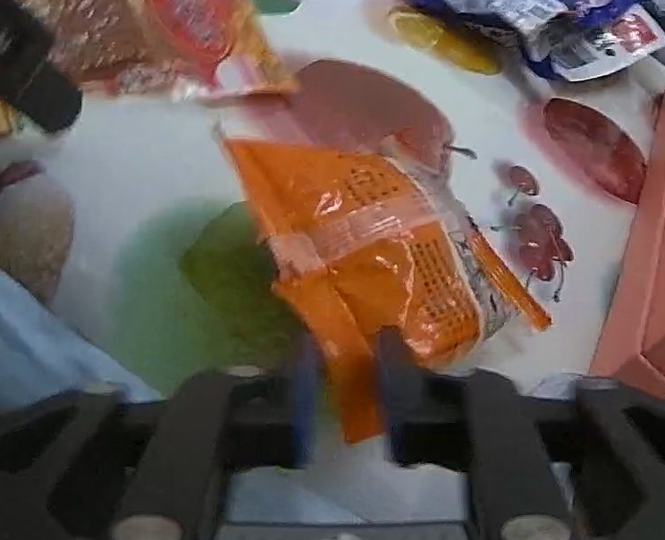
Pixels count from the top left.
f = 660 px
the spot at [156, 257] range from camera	8.1 inches.
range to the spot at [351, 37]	12.8 inches.
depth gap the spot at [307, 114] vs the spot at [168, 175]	1.9 inches.
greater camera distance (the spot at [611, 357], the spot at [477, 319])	The spot at [611, 357].
